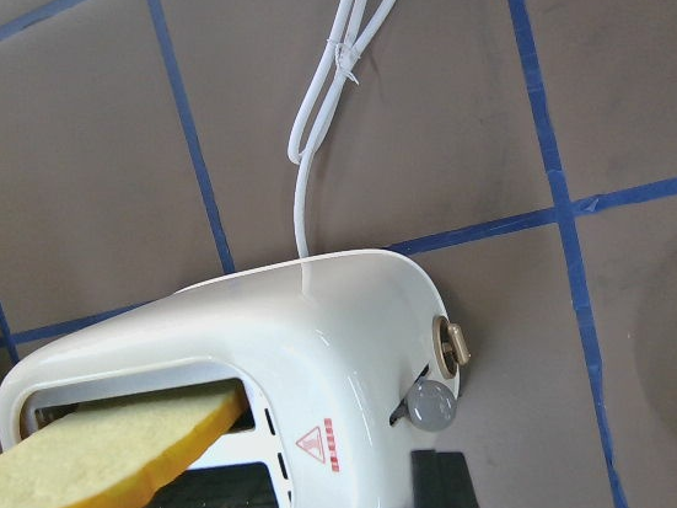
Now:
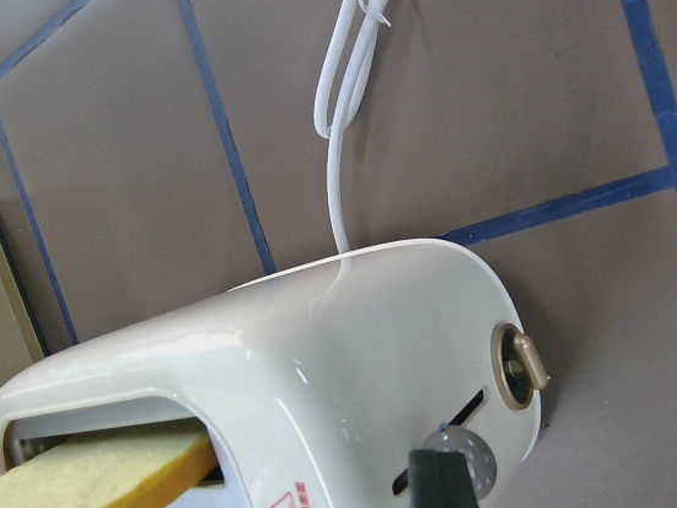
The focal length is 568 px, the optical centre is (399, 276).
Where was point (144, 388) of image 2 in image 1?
[196, 356]
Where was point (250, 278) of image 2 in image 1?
[208, 275]
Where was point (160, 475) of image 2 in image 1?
[205, 422]
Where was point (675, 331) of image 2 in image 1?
[553, 323]
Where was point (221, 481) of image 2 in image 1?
[250, 426]
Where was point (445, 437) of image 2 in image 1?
[420, 387]
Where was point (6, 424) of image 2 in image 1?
[29, 394]
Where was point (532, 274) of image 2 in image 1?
[455, 280]
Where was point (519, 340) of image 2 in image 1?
[451, 327]
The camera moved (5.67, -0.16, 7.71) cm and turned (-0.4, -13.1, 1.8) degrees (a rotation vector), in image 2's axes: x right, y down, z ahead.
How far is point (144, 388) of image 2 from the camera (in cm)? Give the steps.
Match in image 1: (196, 356)
Lens distortion: small
Without the rotation = (196, 356) rotated by (0.4, 13.1, -1.8) degrees = (336, 352)
Parallax in x = 336 - 144 = 192 px
Pixels from centre = 336 - 399 = -63 px
Depth = (focal length * move right - pixels from centre * move ahead) / parallax = (568 * 5.67 - (-63) * 7.71) / 192 = (3220.56 - (-485.73)) / 192 = 3706.29 / 192 = 19.3 cm
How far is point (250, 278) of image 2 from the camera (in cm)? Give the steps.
Match in image 1: (208, 275)
Lens distortion: small
Without the rotation = (208, 275) rotated by (0.4, 13.1, -1.8) degrees = (344, 275)
Parallax in x = 344 - 250 = 94 px
Pixels from centre = 344 - 399 = -55 px
Depth = (focal length * move right - pixels from centre * move ahead) / parallax = (568 * 5.67 - (-55) * 7.71) / 94 = (3220.56 - (-424.05)) / 94 = 3644.61 / 94 = 38.8 cm
